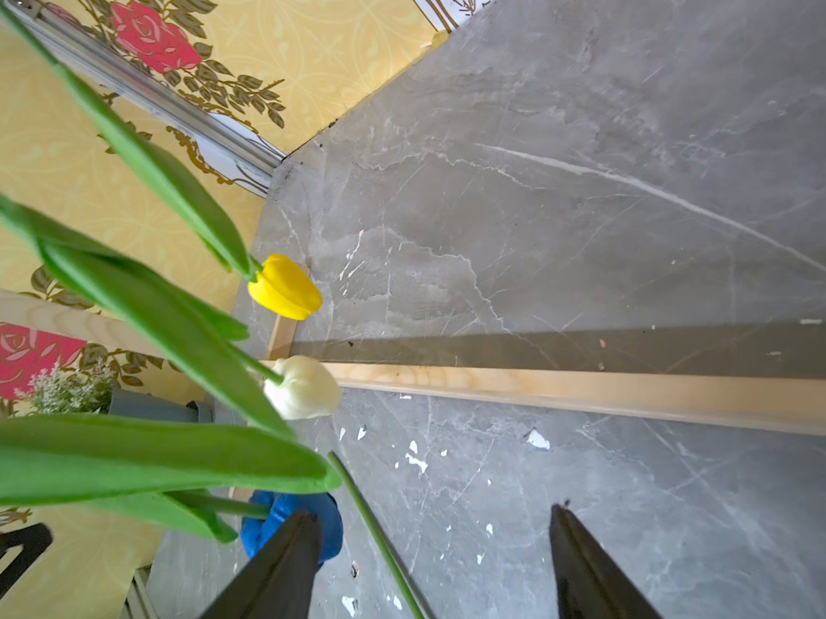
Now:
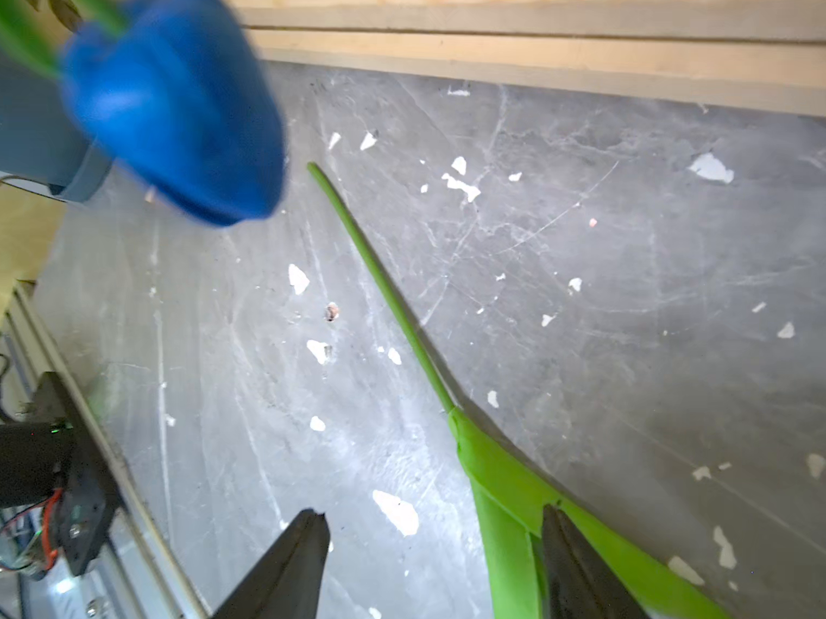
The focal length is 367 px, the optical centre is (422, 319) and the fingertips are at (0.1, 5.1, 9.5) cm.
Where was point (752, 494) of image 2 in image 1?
out of view
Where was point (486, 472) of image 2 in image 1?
out of view
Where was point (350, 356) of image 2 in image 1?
[370, 607]
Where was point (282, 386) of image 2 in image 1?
out of view
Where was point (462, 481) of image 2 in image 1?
out of view
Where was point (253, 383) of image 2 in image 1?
out of view
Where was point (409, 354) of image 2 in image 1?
[404, 600]
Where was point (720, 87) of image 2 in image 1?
[531, 397]
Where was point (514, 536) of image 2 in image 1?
out of view
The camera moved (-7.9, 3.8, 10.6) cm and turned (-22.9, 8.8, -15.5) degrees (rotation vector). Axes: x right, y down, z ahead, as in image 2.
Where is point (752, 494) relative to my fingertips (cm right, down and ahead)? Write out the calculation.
In image 1: out of view, so can't triangulate
Depth: about 11.4 cm
Right of the camera: about 10.2 cm
Down from the camera: about 5.1 cm
From the fingertips = (right, down, depth) - fingertips = (10.2, 5.1, 11.4) - (0.1, 5.1, 9.5) = (10.1, 0.0, 1.9) cm
Between the fingers? no
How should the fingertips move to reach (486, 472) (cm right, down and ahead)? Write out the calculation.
In image 1: out of view, so can't triangulate
Depth: about 14.3 cm
Right of the camera: about 2.5 cm
Down from the camera: about 5.6 cm
From the fingertips = (right, down, depth) - fingertips = (2.5, 5.6, 14.3) - (0.1, 5.1, 9.5) = (2.4, 0.5, 4.8) cm
Between the fingers? no
